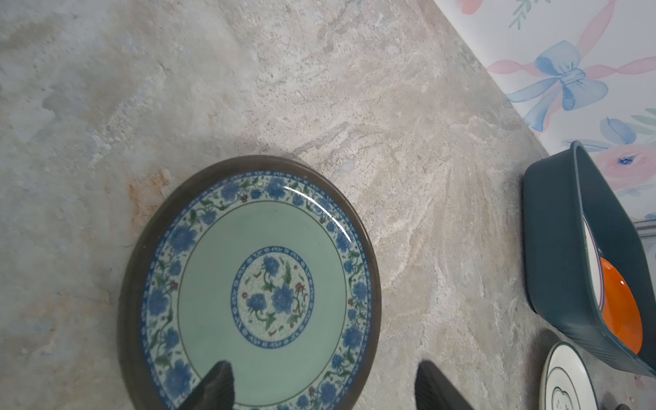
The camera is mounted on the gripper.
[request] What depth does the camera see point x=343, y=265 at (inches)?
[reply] 8 in
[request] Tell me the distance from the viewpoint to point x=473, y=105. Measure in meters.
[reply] 0.40 m
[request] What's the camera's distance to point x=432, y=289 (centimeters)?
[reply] 27 cm
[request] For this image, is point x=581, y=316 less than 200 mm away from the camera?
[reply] Nope
